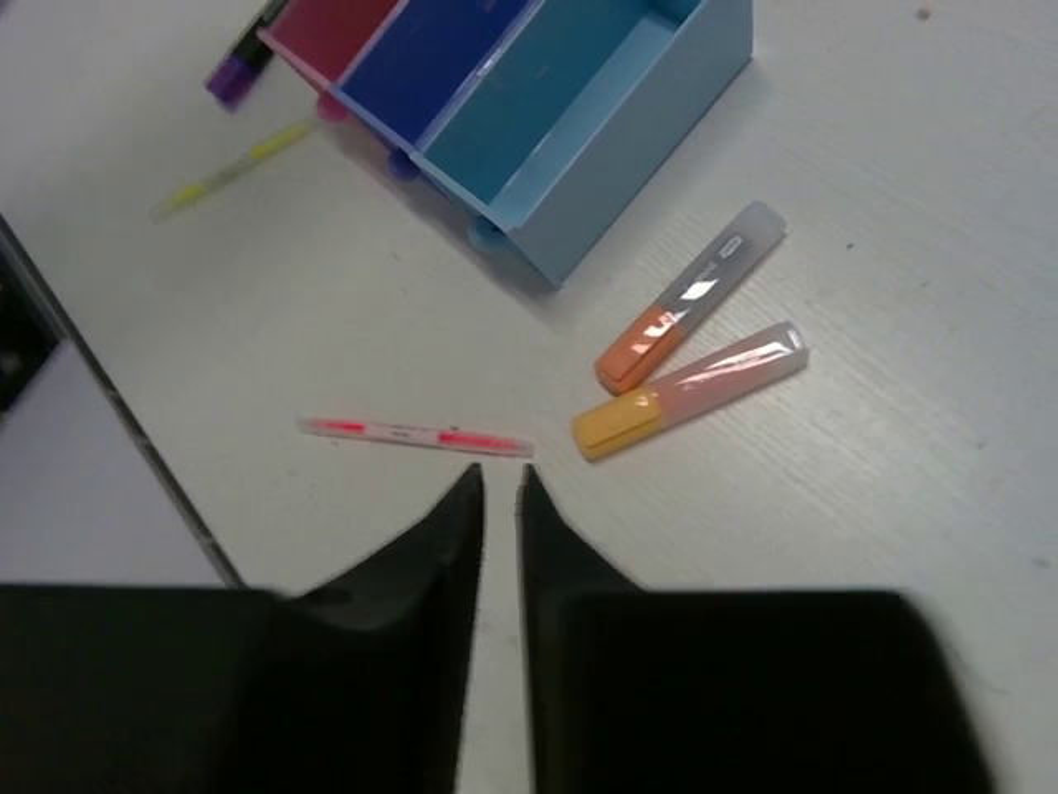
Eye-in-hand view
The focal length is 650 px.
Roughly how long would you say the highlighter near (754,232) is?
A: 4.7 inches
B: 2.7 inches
A
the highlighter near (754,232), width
0.9 inches.
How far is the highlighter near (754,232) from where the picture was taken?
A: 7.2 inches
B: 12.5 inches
B
